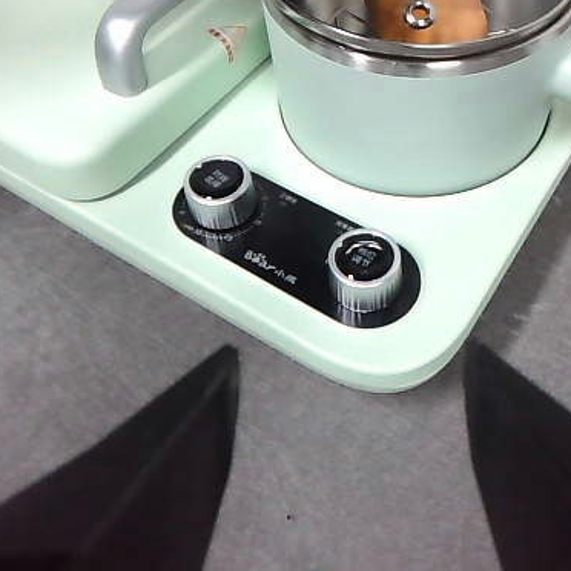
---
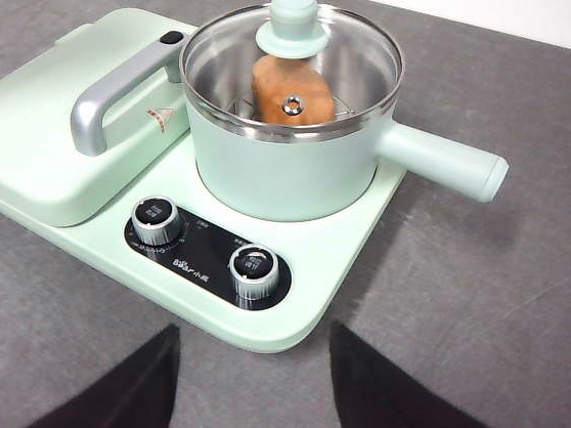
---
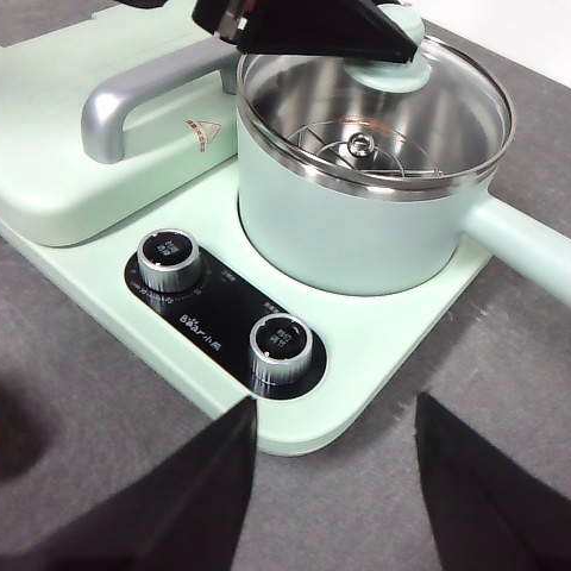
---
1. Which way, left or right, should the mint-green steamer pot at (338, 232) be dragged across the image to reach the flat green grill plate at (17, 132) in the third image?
Left
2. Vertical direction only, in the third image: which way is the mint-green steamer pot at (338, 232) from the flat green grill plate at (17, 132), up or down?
Down
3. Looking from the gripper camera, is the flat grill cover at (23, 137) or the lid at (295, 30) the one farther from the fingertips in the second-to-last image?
The flat grill cover
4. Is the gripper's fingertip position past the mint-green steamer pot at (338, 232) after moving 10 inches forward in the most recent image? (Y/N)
Y
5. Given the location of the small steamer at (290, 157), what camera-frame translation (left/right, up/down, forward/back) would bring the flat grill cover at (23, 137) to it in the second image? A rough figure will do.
Right 8 inches, down 1 inch and back 3 inches
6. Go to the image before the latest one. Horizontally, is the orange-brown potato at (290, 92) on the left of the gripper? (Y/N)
N
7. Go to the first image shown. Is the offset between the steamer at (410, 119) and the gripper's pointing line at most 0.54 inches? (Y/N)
N
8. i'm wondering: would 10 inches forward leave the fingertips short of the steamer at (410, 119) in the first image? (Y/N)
N
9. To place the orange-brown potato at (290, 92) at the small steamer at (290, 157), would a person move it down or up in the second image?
Down
